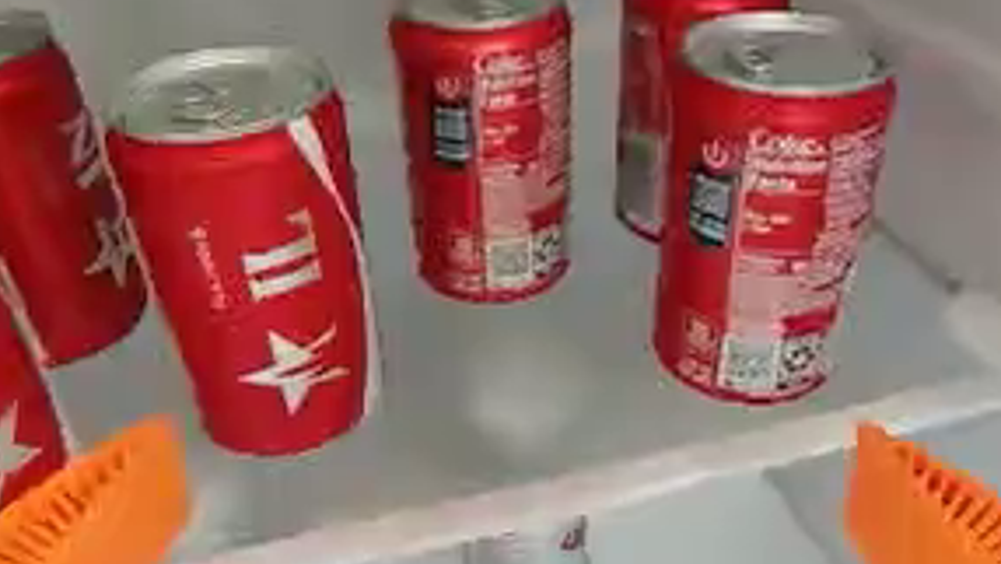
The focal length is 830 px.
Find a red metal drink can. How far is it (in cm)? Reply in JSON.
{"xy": [785, 103], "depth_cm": 19.8}
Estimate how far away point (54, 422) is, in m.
0.219
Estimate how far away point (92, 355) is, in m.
0.274
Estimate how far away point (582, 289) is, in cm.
30.4
